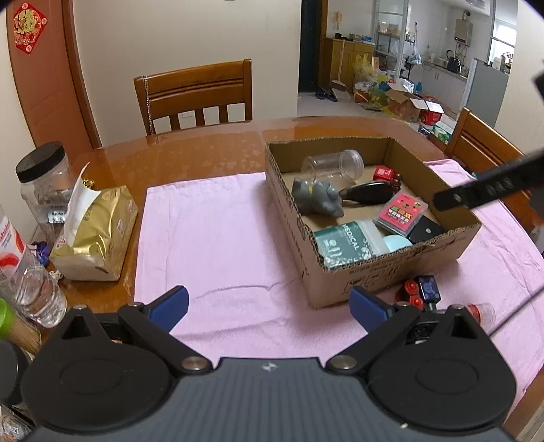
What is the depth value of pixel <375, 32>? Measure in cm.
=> about 297.1 centimeters
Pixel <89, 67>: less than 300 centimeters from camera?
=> yep
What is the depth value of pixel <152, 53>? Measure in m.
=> about 1.426 meters
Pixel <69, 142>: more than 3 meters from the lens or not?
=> nope
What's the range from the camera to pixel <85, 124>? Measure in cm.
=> about 155.4 centimeters
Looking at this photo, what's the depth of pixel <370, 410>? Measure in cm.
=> about 4.1 centimeters
